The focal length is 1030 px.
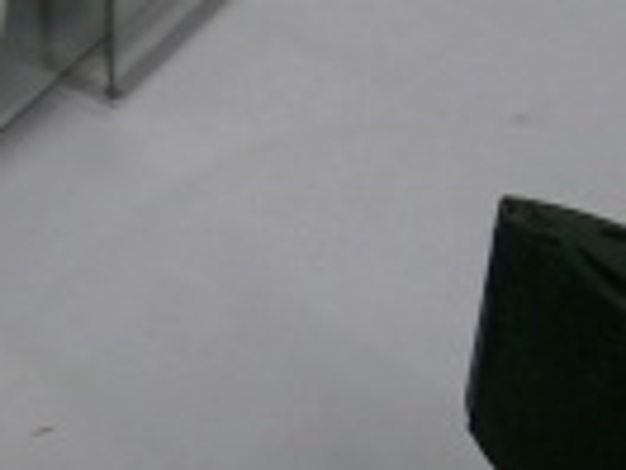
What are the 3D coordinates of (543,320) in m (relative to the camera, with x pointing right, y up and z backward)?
(0.019, -0.007, -0.097)

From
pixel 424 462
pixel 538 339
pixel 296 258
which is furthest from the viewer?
pixel 296 258

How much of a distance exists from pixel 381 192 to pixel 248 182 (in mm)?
24

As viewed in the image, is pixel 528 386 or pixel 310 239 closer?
pixel 528 386

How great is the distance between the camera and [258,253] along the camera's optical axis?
185 millimetres

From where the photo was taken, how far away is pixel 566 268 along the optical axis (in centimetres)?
9.4

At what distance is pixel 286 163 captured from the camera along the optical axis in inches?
7.87

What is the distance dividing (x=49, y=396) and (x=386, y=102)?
0.09 meters

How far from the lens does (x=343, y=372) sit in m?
0.17

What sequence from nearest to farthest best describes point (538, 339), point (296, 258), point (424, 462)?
point (538, 339)
point (424, 462)
point (296, 258)

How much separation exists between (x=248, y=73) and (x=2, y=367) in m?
0.09

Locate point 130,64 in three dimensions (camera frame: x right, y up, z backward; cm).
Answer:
(-3.7, 3.5, -21.0)

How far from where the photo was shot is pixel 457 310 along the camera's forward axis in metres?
0.18

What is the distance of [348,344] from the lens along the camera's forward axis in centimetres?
17.5

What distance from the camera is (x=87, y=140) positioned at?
0.648 feet

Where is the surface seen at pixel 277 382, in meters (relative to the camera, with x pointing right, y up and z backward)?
(-0.006, -0.023, -0.168)

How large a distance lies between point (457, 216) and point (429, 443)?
1.87 inches

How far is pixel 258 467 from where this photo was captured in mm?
157

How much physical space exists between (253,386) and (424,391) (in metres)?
0.03

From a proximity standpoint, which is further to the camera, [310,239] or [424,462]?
[310,239]

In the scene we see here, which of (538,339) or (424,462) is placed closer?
(538,339)

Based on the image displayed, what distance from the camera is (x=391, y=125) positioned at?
210 millimetres

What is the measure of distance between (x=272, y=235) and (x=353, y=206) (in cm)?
1.6
